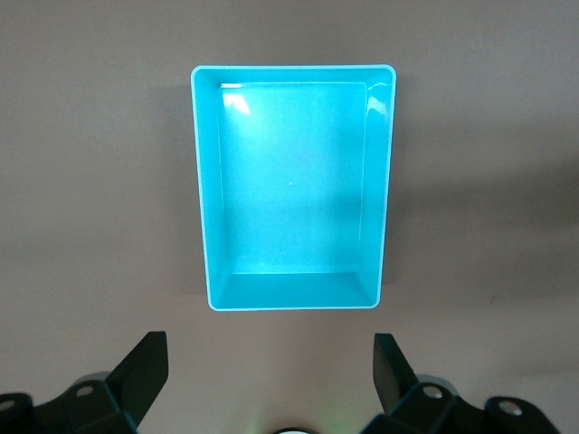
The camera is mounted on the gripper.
Input: Is the spot at pixel <367, 407> further away from the camera than the bin at <205, 180>?
Output: yes
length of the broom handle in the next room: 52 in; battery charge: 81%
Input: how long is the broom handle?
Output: the broom handle is 52 in long.
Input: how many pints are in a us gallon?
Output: 8 pints
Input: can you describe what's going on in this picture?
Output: an empty bright blue rectangular tray sits on a plain greyish surface, seen from above. two black gripper fingers poke in from the bottom corners, and there are soft shadows on either side of the tray.
Input: I want to know how far the spot at pixel <554, 65> is from the camera. Answer in a sentence.
Output: The distance between the lens and the spot at pixel <554, 65> is 51.1 centimetres.
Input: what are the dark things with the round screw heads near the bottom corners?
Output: gripper fingers
